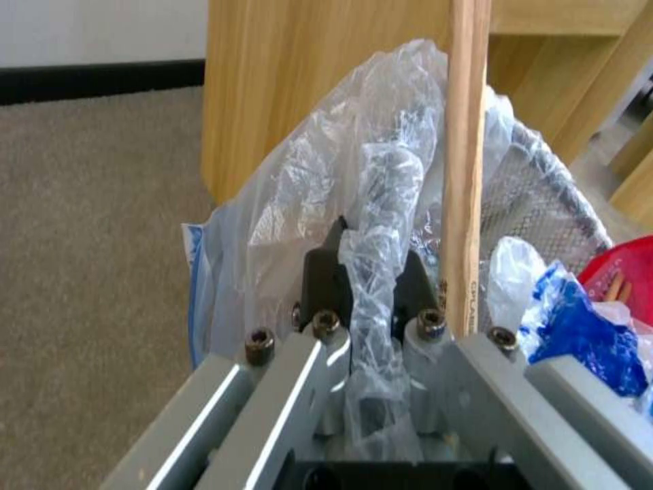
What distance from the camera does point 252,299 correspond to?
15.7cm

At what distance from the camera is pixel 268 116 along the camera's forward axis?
45.1 cm

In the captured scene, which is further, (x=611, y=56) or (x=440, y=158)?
(x=611, y=56)

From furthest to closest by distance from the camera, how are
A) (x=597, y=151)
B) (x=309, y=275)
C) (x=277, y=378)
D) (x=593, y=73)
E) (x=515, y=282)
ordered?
(x=597, y=151)
(x=593, y=73)
(x=515, y=282)
(x=309, y=275)
(x=277, y=378)

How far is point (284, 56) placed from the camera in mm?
397

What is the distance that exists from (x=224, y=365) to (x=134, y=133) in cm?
67.6

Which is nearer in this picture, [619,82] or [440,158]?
[440,158]

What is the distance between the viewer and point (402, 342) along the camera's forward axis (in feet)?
0.358

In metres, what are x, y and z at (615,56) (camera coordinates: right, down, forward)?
(0.573, -0.278, 0.643)

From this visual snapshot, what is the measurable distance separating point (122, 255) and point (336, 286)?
47.9 cm

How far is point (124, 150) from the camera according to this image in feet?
1.974

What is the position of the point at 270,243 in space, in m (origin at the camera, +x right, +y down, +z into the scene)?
(-0.025, -0.001, 0.154)

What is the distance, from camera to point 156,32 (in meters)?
0.662

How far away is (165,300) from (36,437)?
17.4 cm

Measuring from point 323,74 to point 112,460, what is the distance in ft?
1.258

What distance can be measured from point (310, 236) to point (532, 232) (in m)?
0.139

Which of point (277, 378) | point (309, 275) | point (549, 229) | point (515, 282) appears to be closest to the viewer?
point (277, 378)

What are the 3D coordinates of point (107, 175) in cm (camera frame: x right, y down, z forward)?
(-36.9, -8.9, 55.7)

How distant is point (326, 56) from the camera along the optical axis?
348 millimetres

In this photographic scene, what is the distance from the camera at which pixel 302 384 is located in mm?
79

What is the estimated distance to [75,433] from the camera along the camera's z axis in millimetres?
352

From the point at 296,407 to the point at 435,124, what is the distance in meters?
0.104

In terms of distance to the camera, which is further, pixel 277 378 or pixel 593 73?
pixel 593 73
